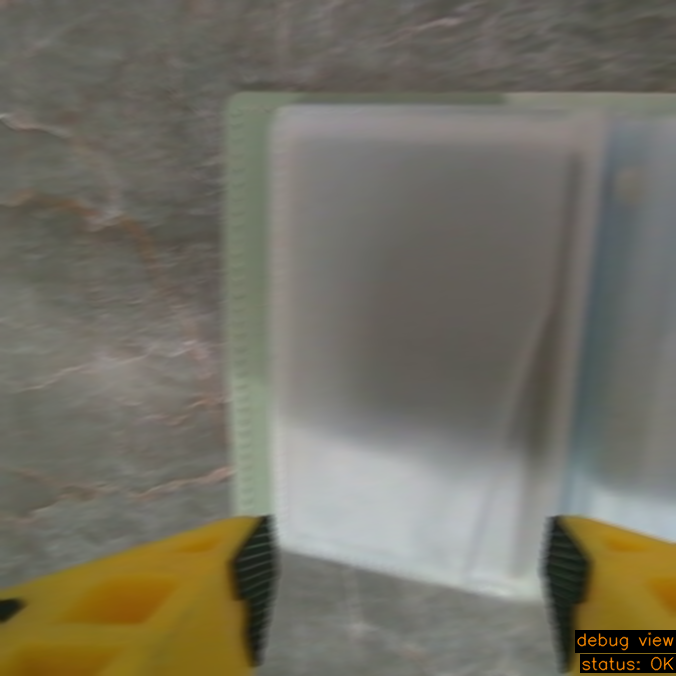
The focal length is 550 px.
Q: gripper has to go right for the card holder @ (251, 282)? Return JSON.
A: {"result": false}
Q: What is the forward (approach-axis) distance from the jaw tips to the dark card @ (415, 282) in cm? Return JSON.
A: {"result_cm": 3.2}
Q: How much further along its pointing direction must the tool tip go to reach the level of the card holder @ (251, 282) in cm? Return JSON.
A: {"result_cm": 5.0}
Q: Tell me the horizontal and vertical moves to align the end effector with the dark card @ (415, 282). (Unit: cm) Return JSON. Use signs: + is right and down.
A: {"right_cm": 0.1, "down_cm": -3.4}
